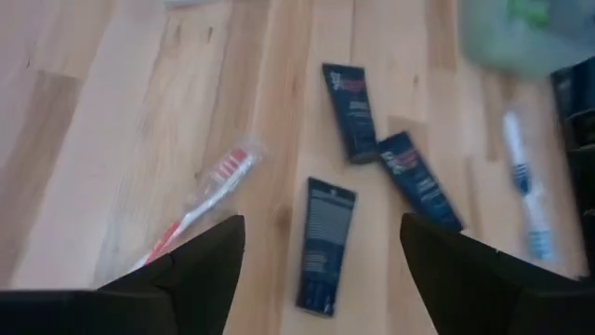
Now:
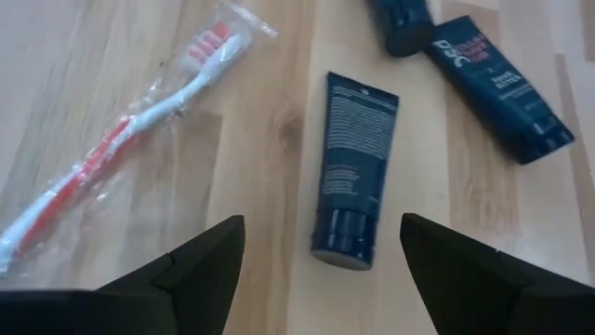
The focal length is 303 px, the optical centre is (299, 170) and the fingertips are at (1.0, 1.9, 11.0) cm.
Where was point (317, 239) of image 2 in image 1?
[299, 301]
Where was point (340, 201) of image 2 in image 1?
[314, 277]
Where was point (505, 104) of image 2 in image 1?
[423, 204]
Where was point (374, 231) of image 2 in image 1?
[335, 296]
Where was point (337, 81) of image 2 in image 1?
[314, 186]
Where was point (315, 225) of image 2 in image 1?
[298, 291]
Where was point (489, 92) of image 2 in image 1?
[414, 194]
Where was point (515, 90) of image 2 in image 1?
[430, 194]
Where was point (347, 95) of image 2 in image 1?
[321, 197]
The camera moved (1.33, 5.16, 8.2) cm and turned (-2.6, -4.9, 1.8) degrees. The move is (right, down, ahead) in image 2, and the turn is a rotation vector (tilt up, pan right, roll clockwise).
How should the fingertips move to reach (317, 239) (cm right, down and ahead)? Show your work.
Match in image 1: (299, 301)
Lens distortion: small
Corrected for the turn = (299, 301) rotated by (2.6, 4.9, -1.8) degrees = (329, 285)
Shift in y = 285 - 239 = 46 px
Pixels from centre = 285 - 170 = 115 px
Depth = (focal length * move down - pixels from centre * move ahead) / shift = (303 * 5.16 - 115 * 8.2) / 46 = (1563.48 - 943) / 46 = 620.48 / 46 = 13.5 cm
Right of the camera = (x - centre x) * depth / focal length = (317 - 299) * 13.5 / 303 = 0.8 cm
Down from the camera = (y - centre y) * depth / focal length = (239 - 170) * 13.5 / 303 = 3.1 cm
Offset = (right, down, depth) - fingertips = (0.8, 3.1, 13.5) - (1.0, 1.9, 11.0) = (-0.2, 1.2, 2.5) cm
Between the fingers? no
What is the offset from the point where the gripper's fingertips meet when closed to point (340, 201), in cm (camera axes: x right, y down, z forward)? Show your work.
Match in image 1: (314, 277)
Lens distortion: small
Corrected for the turn = (314, 277) rotated by (2.6, 4.9, -1.8) degrees = (343, 262)
Shift in y = 262 - 201 = 61 px
Pixels from centre = 262 - 170 = 92 px
Depth = (focal length * move down - pixels from centre * move ahead) / shift = (303 * 5.16 - 92 * 8.2) / 61 = (1563.48 - 754.4) / 61 = 809.08 / 61 = 13.3 cm
Right of the camera = (x - centre x) * depth / focal length = (340 - 299) * 13.3 / 303 = 1.8 cm
Down from the camera = (y - centre y) * depth / focal length = (201 - 170) * 13.3 / 303 = 1.4 cm
Offset = (right, down, depth) - fingertips = (1.8, 1.4, 13.3) - (1.0, 1.9, 11.0) = (0.8, -0.5, 2.3) cm
Between the fingers? no
